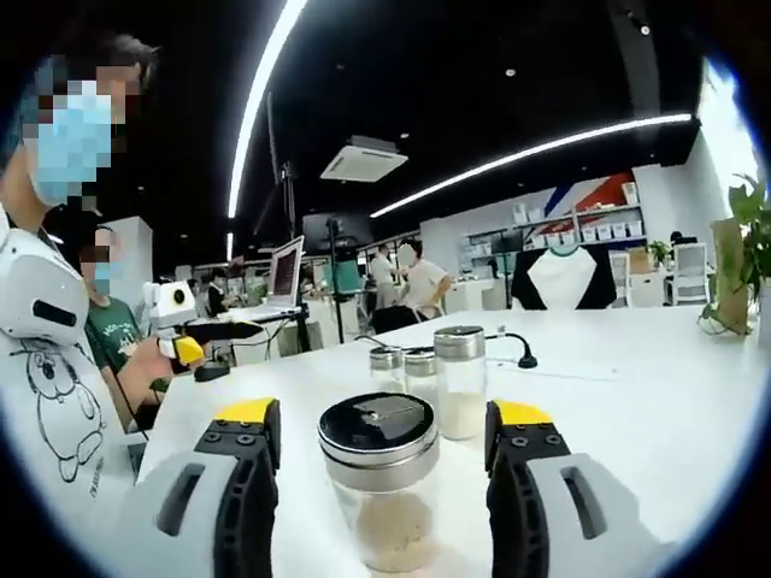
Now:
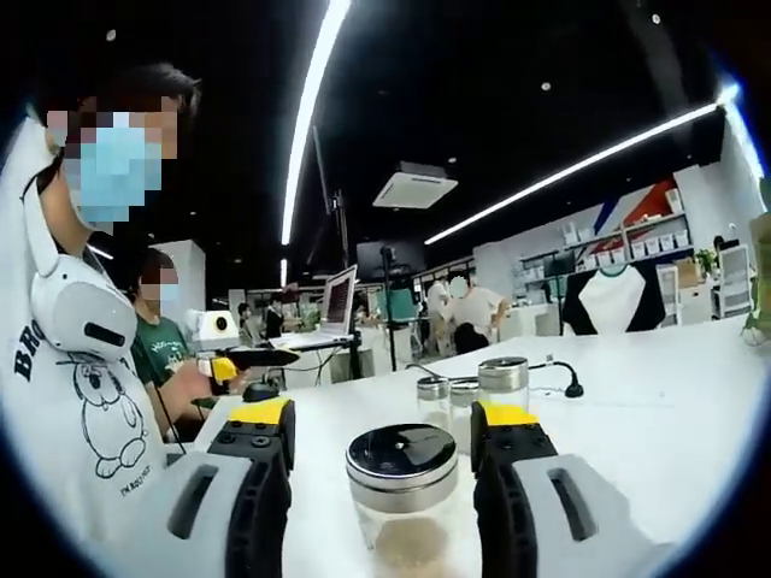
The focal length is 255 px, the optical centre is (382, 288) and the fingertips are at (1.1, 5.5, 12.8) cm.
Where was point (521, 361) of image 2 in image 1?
[476, 330]
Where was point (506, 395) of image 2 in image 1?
[462, 364]
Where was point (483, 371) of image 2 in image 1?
[439, 340]
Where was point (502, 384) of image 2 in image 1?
[458, 353]
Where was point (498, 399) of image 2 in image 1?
[454, 369]
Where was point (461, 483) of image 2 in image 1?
[442, 457]
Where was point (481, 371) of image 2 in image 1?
[436, 340]
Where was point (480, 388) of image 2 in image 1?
[435, 357]
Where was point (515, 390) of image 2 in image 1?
[471, 359]
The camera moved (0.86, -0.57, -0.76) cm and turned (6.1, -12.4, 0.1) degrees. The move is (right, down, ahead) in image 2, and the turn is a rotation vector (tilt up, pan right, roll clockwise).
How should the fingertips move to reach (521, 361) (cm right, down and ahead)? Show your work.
Match in image 1: (476, 330)
Lens distortion: too large to triangulate
Depth ~ 22.8 cm
Right of the camera ~ 14.3 cm
Down from the camera ~ 7.6 cm
Offset = (right, down, depth) - fingertips = (14.3, 7.6, 22.8) - (1.1, 5.5, 12.8) = (13.2, 2.1, 10.0) cm
Between the fingers? no
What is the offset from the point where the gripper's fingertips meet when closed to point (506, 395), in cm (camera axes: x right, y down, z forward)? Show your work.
Match in image 1: (462, 364)
Lens distortion: too large to triangulate
Depth ~ 21.3 cm
Right of the camera ~ 12.1 cm
Down from the camera ~ 10.5 cm
Offset = (right, down, depth) - fingertips = (12.1, 10.5, 21.3) - (1.1, 5.5, 12.8) = (11.0, 5.0, 8.5) cm
Between the fingers? no
